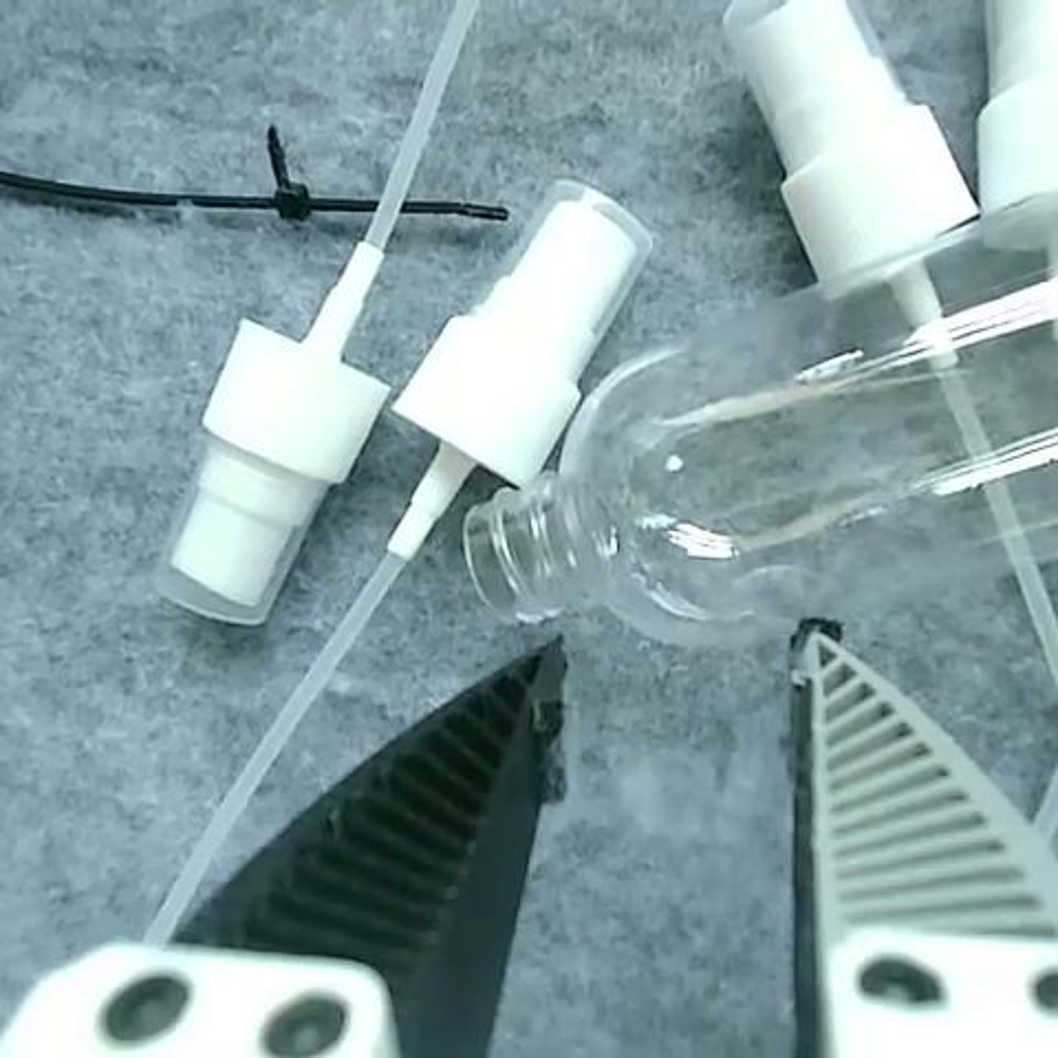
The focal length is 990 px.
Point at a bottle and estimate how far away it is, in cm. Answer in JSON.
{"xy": [768, 472], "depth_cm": 14.7}
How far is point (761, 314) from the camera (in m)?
0.153
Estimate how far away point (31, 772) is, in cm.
16.3
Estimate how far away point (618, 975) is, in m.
0.151
